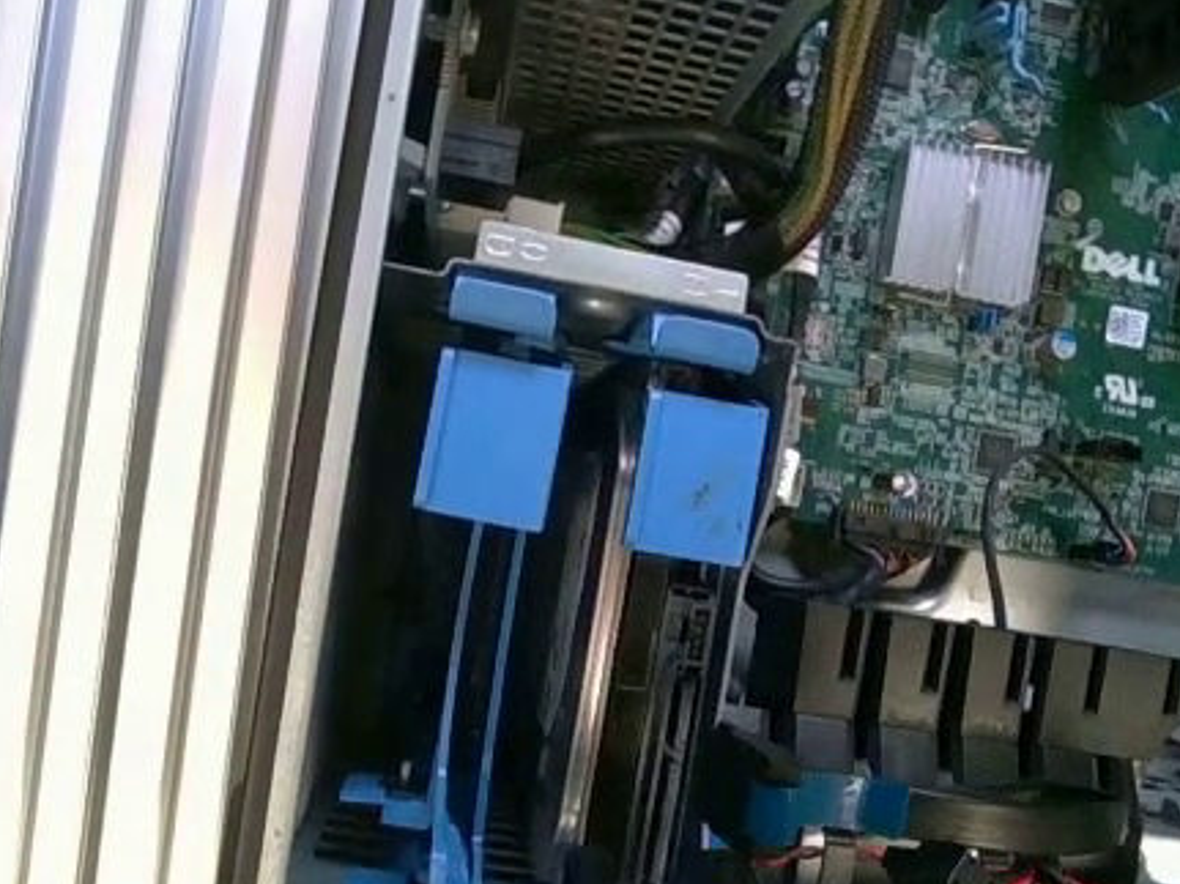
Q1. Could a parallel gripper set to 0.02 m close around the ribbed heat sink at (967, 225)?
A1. No.

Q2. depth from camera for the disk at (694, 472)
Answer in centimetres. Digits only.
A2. 17.5

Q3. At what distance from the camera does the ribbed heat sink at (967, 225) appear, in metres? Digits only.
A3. 0.313

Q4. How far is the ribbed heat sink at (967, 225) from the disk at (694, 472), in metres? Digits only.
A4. 0.186

